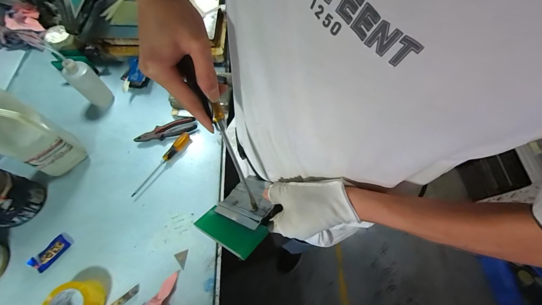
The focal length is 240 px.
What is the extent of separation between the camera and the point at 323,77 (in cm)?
18.7

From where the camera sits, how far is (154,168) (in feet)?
2.401

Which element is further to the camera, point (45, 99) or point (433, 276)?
point (433, 276)

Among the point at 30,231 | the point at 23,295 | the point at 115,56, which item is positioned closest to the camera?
the point at 23,295

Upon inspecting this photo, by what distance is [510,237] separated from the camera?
0.241m

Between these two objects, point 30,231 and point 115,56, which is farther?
point 115,56

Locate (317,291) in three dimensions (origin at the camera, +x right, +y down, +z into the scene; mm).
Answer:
(251, 745, 1267)

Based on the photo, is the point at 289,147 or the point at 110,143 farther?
the point at 110,143

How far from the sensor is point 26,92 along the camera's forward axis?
2.793ft

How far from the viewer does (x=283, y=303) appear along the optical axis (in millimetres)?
1236

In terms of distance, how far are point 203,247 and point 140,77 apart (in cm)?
61.0

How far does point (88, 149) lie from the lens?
2.522ft

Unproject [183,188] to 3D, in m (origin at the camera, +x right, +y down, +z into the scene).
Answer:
(-0.267, 0.109, 0.718)

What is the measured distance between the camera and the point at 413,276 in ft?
4.324

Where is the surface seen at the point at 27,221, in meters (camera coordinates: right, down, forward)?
(-0.684, 0.193, 0.662)

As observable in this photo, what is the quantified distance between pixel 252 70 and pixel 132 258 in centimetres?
64.1

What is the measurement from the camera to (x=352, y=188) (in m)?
0.289

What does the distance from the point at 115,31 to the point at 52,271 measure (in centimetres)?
77.5

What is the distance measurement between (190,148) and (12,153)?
0.412 meters

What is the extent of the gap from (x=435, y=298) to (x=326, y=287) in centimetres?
59.8

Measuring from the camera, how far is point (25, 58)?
93.1 centimetres

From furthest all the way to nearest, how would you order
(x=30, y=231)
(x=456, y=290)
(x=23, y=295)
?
(x=456, y=290) → (x=30, y=231) → (x=23, y=295)

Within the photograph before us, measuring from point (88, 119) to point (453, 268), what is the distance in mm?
1923
